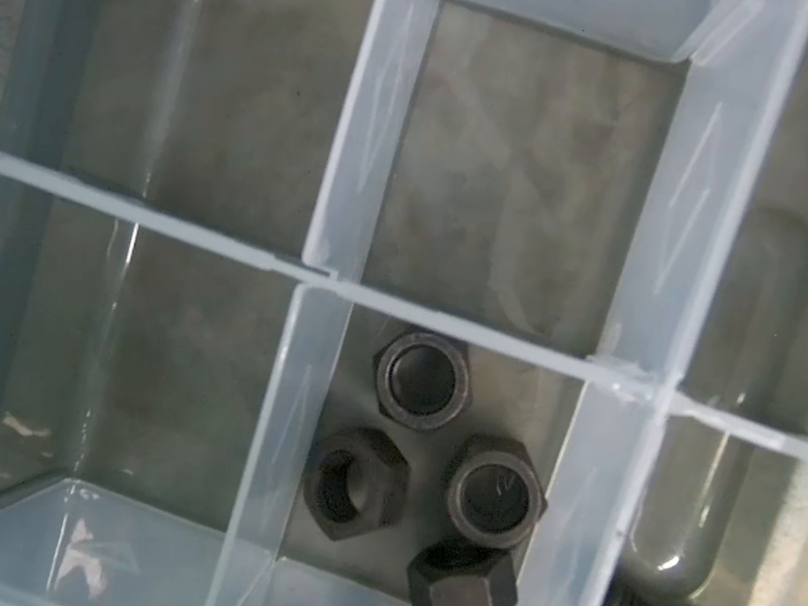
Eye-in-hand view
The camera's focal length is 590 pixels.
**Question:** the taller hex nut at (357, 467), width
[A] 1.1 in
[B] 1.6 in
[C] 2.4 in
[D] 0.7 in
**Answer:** A

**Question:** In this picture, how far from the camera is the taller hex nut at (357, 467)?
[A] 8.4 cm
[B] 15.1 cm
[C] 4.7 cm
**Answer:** B

